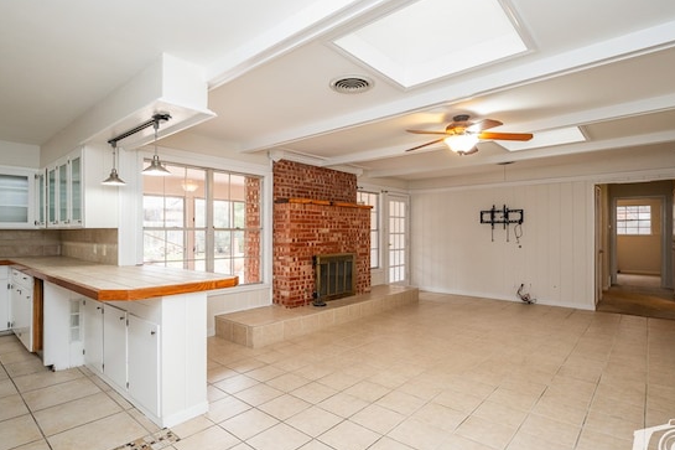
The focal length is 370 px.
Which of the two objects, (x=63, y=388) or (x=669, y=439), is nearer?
(x=669, y=439)

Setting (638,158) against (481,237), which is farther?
(481,237)

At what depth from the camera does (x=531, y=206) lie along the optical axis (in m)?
7.06

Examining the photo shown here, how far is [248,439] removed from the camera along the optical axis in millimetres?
2339

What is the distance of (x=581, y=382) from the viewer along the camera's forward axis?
10.8ft

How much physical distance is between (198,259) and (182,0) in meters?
3.36

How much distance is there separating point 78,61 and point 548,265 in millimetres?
7375

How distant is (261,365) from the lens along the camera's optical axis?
3.65m

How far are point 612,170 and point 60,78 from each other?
7.54 m

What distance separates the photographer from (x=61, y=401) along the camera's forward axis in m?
2.83

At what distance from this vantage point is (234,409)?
273cm

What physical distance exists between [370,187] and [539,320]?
377 cm

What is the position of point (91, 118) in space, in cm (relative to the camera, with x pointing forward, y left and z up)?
(361, 241, 104)

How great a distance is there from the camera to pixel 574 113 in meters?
3.76

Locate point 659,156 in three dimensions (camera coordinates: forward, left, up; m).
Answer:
(5.82, -4.99, 1.05)

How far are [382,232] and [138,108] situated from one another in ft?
18.7

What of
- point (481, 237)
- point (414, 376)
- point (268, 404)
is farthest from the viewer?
point (481, 237)

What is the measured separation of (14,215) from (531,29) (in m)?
6.23

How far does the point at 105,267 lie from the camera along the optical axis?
12.6ft

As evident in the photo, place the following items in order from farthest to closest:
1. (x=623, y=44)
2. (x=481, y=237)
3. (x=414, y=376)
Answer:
(x=481, y=237) → (x=414, y=376) → (x=623, y=44)

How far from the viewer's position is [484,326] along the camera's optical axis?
524 centimetres

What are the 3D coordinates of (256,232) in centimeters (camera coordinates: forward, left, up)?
(546, 119, -11)
